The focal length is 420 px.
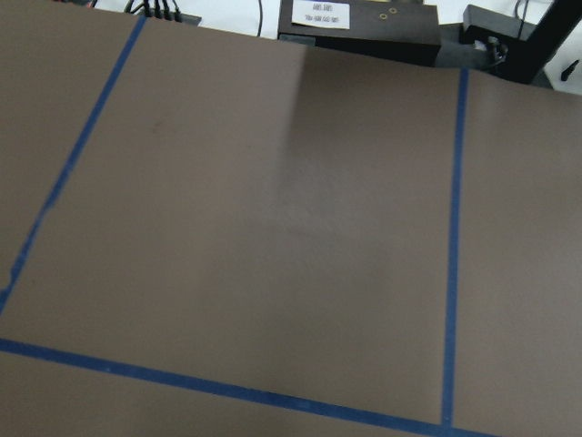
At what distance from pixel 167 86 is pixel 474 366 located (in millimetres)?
425

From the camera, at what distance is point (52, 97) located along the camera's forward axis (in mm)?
463

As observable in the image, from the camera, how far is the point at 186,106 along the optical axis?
468mm

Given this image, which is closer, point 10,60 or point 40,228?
point 40,228

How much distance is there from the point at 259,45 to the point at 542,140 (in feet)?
1.136

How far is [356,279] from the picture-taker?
39.8 centimetres

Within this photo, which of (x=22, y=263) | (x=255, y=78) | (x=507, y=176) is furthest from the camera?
(x=255, y=78)

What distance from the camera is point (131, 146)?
0.444 m

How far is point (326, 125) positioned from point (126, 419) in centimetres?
34.2

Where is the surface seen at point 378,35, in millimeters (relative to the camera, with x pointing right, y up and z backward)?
(119, 249, -576)

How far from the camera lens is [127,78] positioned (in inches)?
18.87

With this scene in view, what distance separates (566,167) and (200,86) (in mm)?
420

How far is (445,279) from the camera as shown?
0.403 meters

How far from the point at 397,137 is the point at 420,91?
74mm

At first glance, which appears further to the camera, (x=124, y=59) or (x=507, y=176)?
(x=124, y=59)

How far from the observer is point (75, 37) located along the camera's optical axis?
1.639 feet

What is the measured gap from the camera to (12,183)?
419 mm

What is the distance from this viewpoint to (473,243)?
1.378 ft

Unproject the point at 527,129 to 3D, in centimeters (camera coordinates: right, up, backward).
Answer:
(27.0, 10.0, -48.0)

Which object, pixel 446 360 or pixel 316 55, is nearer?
pixel 446 360

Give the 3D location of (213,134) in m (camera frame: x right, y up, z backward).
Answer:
(-0.085, 0.090, -0.455)

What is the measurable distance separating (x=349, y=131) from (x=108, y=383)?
0.339 m

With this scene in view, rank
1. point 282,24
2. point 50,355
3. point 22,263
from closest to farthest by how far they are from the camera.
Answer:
point 50,355, point 22,263, point 282,24
